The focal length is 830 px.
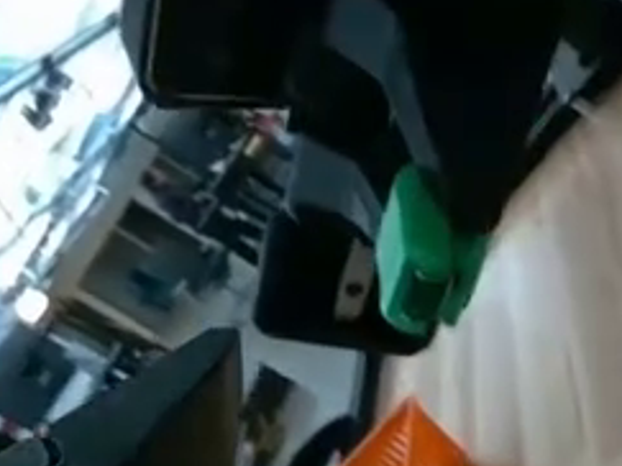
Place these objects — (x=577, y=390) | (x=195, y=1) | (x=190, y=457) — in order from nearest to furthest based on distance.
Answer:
1. (x=190, y=457)
2. (x=195, y=1)
3. (x=577, y=390)

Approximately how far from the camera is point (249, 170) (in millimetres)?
5007

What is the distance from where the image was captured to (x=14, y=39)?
14.855ft

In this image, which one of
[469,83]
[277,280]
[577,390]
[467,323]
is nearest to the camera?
[469,83]

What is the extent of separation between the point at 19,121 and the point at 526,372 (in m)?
4.680

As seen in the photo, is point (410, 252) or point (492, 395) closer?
point (410, 252)

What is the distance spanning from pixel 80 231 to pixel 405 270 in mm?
4936

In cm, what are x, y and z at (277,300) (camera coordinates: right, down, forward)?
(-1.0, 2.2, 27.0)

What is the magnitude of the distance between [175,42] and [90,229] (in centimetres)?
485.4

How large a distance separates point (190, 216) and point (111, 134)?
671mm

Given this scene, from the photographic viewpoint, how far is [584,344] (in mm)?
497

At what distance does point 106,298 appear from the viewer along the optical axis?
192.09 inches

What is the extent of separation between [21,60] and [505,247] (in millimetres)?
4424

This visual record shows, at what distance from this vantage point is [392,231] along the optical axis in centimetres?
17.2

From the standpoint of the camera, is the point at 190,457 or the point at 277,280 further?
the point at 277,280

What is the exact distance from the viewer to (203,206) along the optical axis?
5.073 meters

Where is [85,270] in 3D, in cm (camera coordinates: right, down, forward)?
(-127.3, 21.2, 486.9)

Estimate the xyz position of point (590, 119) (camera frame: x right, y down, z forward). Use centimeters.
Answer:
(24.6, -10.0, 71.1)

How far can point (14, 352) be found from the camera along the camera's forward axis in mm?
4131

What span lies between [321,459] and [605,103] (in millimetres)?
390

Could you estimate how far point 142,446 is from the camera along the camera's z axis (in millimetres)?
74

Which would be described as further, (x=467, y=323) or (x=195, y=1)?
(x=467, y=323)

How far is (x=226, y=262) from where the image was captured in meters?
5.139
